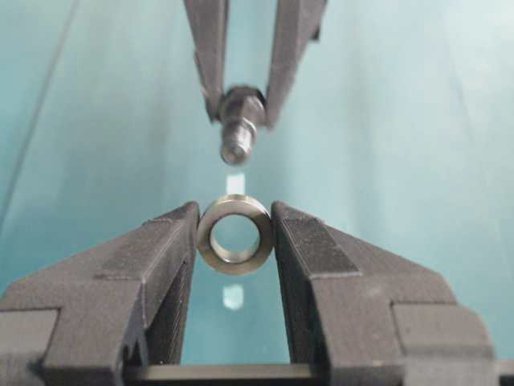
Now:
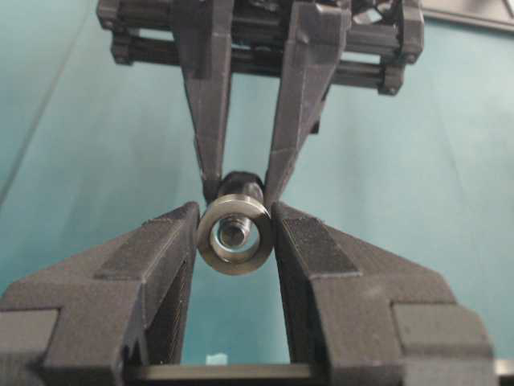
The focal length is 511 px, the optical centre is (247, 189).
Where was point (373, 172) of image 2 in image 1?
[382, 109]
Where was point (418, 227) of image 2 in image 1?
[426, 159]
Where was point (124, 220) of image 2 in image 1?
[143, 164]
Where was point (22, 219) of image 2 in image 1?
[49, 168]
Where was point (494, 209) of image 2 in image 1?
[502, 139]
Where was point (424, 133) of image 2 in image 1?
[432, 69]
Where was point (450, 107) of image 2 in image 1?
[458, 42]
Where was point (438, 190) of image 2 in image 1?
[447, 123]
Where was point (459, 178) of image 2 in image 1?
[467, 111]
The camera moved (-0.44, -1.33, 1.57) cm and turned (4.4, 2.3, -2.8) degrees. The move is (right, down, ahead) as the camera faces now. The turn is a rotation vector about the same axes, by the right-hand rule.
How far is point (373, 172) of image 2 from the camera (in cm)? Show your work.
Same point in image 1: (382, 109)
Lens distortion: small
Without the rotation = (382, 109) rotated by (-4.4, -2.3, 2.8) degrees = (362, 155)
Parallax in y = 155 - 172 = -17 px
Pixels from centre = 155 - 189 = -34 px
Depth = (focal length × move down - pixels from centre × move ahead) / parallax = (511 × (-1.33) - (-34) × 1.57) / (-17) = (-679.63 - (-53.38)) / (-17) = -626.25 / (-17) = 36.8 cm
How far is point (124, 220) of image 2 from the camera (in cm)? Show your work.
Same point in image 1: (143, 164)
Lens distortion: small
Without the rotation = (143, 164) rotated by (-4.4, -2.3, 2.8) degrees = (122, 198)
Parallax in y = 198 - 220 = -22 px
Pixels from centre = 198 - 189 = 9 px
Depth = (focal length × move down - pixels from centre × move ahead) / parallax = (511 × (-1.33) - 9 × 1.57) / (-22) = (-679.63 - 14.13) / (-22) = -693.76 / (-22) = 31.5 cm
